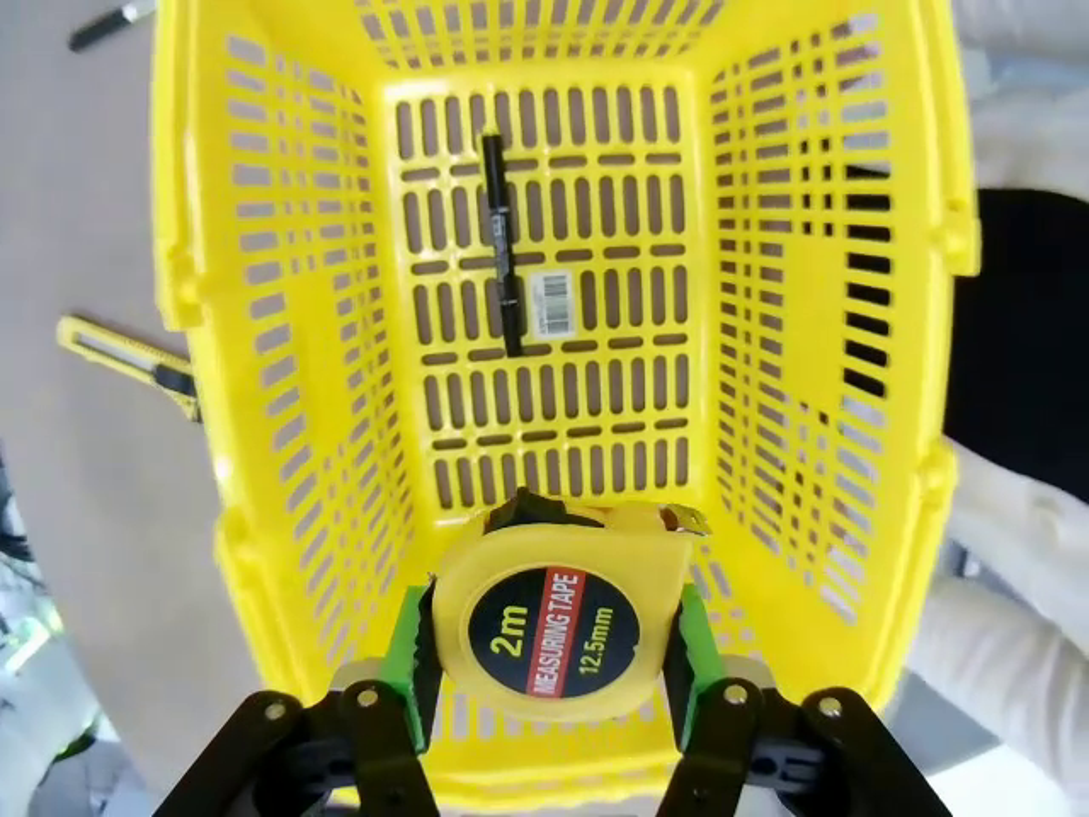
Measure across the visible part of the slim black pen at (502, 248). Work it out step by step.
Actual span ~ 12.6 cm
Endpoints: (490, 134), (515, 356)
Span in pixels = sqrt((515 - 490)**2 + (356 - 134)**2) = 223 px
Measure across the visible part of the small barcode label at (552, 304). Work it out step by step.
Actual span ~ 3.7 cm
Endpoints: (550, 272), (554, 337)
Span in pixels = sqrt((554 - 550)**2 + (337 - 272)**2) = 65 px
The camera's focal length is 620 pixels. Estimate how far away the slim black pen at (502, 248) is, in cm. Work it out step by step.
Distance from the camera = focal length * actual span / span in pixels = 620 * 12.6 / 223 = 35.0 cm
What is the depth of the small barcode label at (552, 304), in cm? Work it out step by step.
Distance from the camera = focal length * actual span / span in pixels = 620 * 3.7 / 65 = 35.3 cm
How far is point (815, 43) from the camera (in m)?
0.207
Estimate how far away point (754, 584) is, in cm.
31.4
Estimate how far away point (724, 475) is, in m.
0.368
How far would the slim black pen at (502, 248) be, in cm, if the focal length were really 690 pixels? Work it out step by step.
Distance from the camera = focal length * actual span / span in pixels = 690 * 12.6 / 223 = 39.0 cm
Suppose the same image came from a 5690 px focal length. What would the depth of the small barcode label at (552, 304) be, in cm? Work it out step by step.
Distance from the camera = focal length * actual span / span in pixels = 5690 * 3.7 / 65 = 323.9 cm
